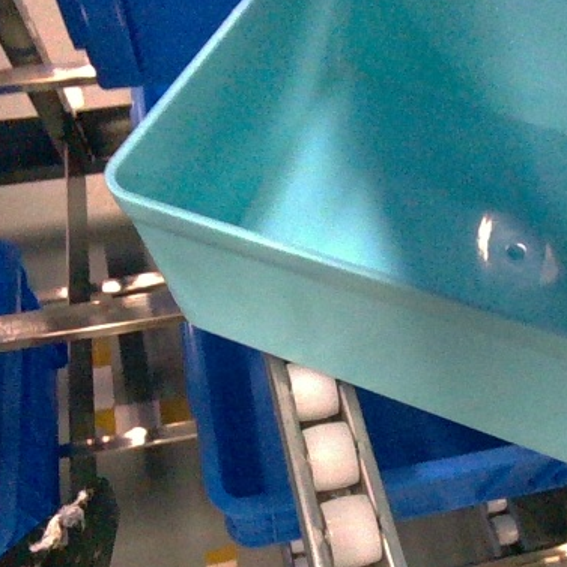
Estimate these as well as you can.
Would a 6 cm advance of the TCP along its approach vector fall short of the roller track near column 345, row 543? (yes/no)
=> Yes.
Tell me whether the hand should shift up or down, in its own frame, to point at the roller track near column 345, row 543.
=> Down.
